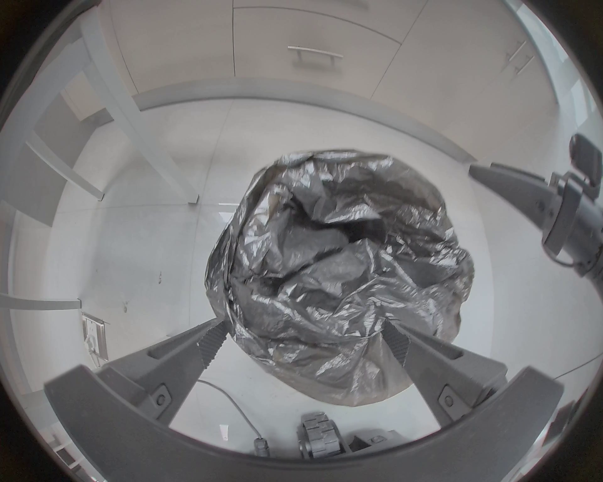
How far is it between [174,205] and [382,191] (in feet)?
1.447

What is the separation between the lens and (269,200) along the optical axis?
113 millimetres

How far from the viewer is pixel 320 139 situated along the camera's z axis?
47.0cm

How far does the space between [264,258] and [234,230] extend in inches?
1.13

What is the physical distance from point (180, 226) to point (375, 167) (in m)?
0.404

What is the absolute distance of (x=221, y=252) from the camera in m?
0.103

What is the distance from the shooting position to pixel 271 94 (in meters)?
0.466

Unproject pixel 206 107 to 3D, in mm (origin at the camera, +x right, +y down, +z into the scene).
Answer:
(-343, -483, 428)

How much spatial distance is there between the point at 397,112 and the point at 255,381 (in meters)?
0.951

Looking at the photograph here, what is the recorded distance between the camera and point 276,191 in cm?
11.6

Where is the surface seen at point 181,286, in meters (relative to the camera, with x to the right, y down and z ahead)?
(-0.263, 0.098, 0.297)

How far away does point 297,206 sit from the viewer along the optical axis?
13.1 centimetres

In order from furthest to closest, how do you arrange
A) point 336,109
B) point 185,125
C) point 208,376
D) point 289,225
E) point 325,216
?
point 336,109
point 185,125
point 208,376
point 325,216
point 289,225

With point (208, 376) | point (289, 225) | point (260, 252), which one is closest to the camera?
point (260, 252)

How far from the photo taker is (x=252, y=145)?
416 mm

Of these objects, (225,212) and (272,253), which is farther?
(225,212)

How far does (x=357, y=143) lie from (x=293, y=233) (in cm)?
54.2

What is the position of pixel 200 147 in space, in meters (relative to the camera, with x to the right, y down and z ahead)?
(-0.296, -0.274, 0.386)

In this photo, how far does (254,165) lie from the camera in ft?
1.316

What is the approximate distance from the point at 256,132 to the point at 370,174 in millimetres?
452

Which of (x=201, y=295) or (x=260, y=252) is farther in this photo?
(x=201, y=295)

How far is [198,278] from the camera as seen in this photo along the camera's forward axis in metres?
0.310
